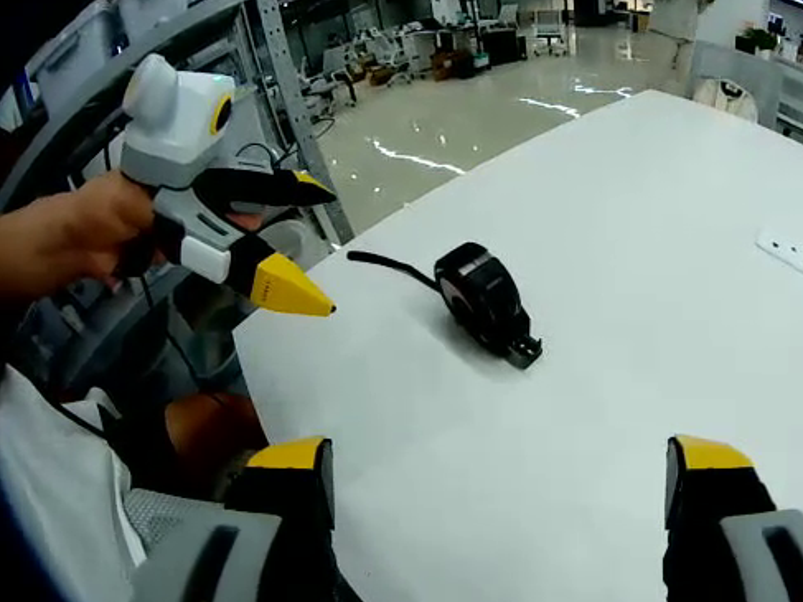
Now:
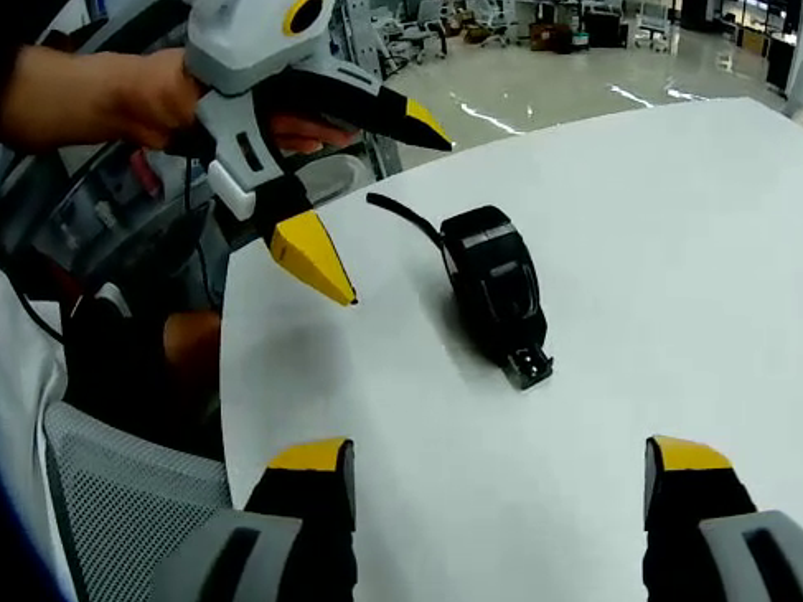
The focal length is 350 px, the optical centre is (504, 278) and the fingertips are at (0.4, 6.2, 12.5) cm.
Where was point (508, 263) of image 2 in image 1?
[497, 278]
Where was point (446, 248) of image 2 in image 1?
[445, 279]
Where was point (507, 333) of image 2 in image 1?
[502, 331]
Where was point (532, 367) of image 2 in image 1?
[528, 350]
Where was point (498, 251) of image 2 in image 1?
[488, 272]
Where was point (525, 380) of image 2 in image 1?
[525, 360]
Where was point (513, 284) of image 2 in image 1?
[503, 293]
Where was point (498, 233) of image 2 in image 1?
[483, 260]
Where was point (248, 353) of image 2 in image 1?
[282, 399]
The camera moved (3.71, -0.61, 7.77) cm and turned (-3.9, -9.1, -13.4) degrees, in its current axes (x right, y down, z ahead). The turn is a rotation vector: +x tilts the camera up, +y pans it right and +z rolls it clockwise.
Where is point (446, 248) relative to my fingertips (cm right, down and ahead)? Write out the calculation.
Match in image 1: (445, 279)
Lens distortion: small
With the camera's turn undone = (445, 279) rotated by (3.9, 9.1, 13.4) degrees = (505, 248)
Shift in x = 505 - 446 = 59 px
Pixels from centre = 505 - 504 = 1 px
Depth = (focal length × move right - pixels from centre × move ahead) / shift = (350 × 3.71 - 1 × 7.77) / 59 = (1298.5 - 7.77) / 59 = 1290.73 / 59 = 21.9 cm
Right of the camera = (x - centre x) × depth / focal length = (446 - 504) × 21.9 / 350 = -3.6 cm
Down from the camera = (y - centre y) × depth / focal length = (248 - 278) × 21.9 / 350 = -1.9 cm
From the fingertips = (right, down, depth) - fingertips = (-3.6, -1.9, 21.9) - (0.4, 6.2, 12.5) = (-4.0, -8.1, 9.4) cm
Between the fingers? no
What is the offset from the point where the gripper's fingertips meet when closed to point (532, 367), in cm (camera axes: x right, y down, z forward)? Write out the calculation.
Match in image 1: (528, 350)
Lens distortion: small
With the camera's turn undone = (528, 350) rotated by (3.9, 9.1, 13.4) degrees = (569, 337)
Shift in x = 569 - 532 = 37 px
Pixels from centre = 569 - 504 = 65 px
Depth = (focal length × move right - pixels from centre × move ahead) / shift = (350 × 3.71 - 65 × 7.77) / 37 = (1298.5 - 505.05) / 37 = 793.45 / 37 = 21.4 cm
Right of the camera ≈ 1.8 cm
Down from the camera ≈ 5.6 cm
From the fingertips = (right, down, depth) - fingertips = (1.8, 5.6, 21.4) - (0.4, 6.2, 12.5) = (1.4, -0.6, 8.9) cm
Between the fingers? no
